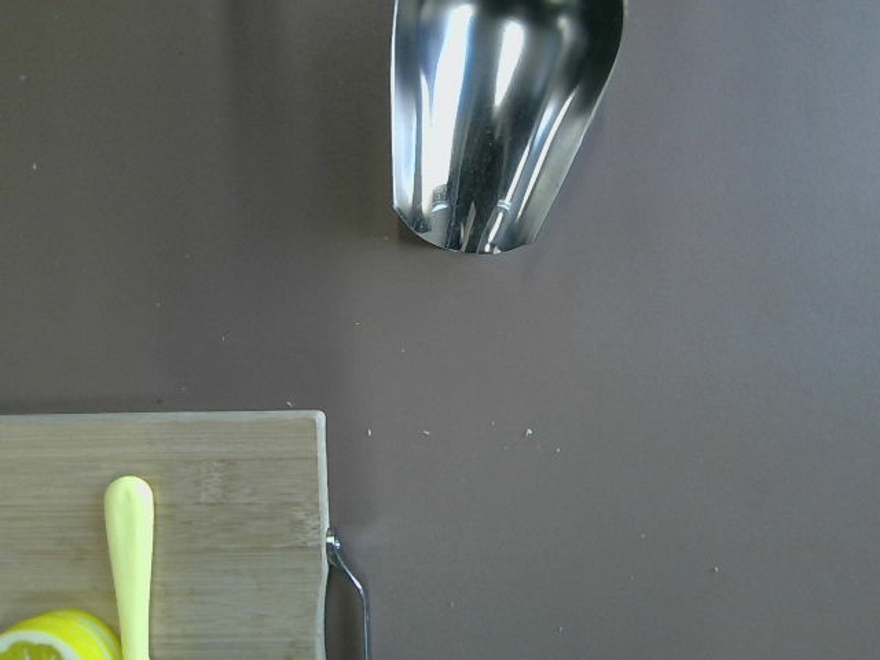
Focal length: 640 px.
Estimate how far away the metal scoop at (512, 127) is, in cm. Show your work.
Actual size ≈ 8.7 cm
Endpoints: (391, 127), (589, 127)
Size in pixels = 589 − 391 = 198 px
Depth = focal length × actual size / size in pixels = 640 × 8.7 / 198 = 28.1 cm
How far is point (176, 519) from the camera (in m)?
0.308
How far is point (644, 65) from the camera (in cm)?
30.4
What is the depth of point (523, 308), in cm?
31.5
